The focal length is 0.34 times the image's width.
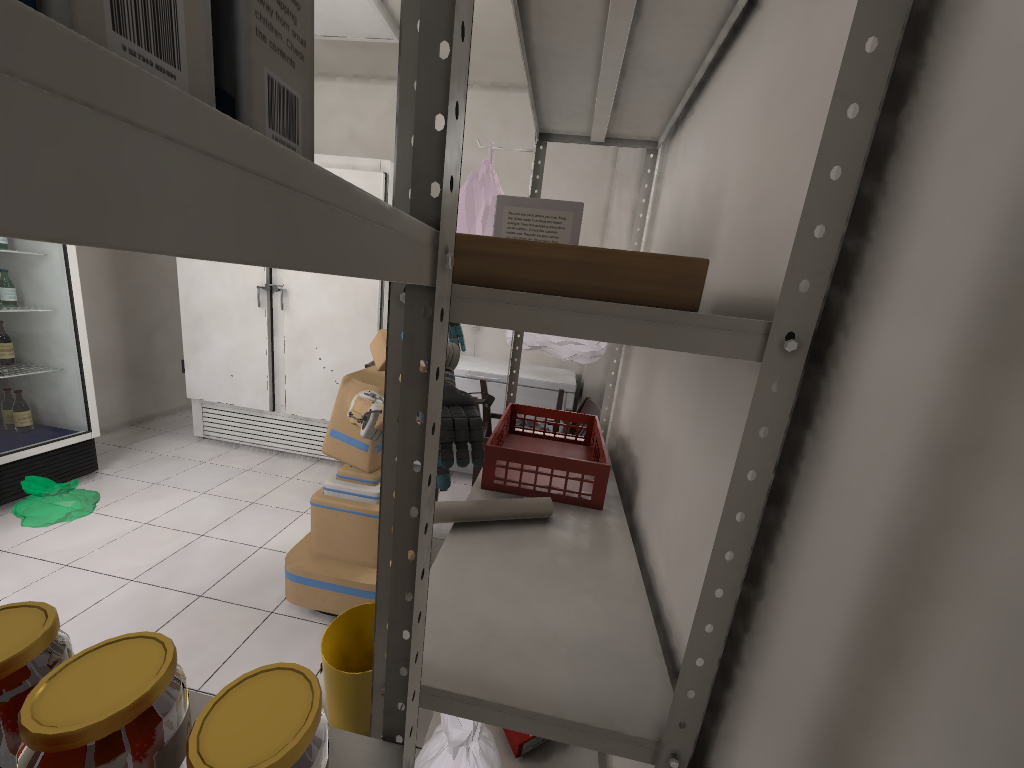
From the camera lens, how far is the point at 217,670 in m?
1.336

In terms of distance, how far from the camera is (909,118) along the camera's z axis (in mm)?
266

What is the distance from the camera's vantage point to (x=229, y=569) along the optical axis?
1.778 meters

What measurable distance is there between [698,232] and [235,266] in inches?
117.34

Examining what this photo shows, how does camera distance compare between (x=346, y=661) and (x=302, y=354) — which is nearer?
(x=346, y=661)

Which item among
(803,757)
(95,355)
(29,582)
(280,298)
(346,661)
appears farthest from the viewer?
(95,355)

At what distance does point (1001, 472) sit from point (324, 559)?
6.273 feet

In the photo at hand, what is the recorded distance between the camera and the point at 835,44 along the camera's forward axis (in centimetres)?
36.3

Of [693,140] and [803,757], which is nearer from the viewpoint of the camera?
[803,757]

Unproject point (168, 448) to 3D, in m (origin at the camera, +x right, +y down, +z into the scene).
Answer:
(-2.515, 0.472, 2.820)

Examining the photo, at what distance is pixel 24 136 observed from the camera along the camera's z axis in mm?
58

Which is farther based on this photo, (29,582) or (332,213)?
(29,582)

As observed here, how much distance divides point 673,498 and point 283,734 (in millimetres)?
554

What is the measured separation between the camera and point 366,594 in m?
1.544

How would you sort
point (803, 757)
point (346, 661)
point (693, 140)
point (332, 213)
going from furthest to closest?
1. point (346, 661)
2. point (693, 140)
3. point (803, 757)
4. point (332, 213)

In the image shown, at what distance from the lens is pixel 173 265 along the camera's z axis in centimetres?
329.5

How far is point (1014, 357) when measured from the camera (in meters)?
0.184

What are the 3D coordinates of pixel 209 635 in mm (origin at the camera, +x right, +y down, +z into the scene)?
(-1143, 950, 1455)

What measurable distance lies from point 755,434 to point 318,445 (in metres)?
3.104

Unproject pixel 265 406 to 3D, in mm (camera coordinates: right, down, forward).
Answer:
(-1799, 164, 2811)

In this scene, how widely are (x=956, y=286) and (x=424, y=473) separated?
0.337m

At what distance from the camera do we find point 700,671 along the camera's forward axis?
38.6 centimetres

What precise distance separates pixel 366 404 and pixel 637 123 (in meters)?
1.119
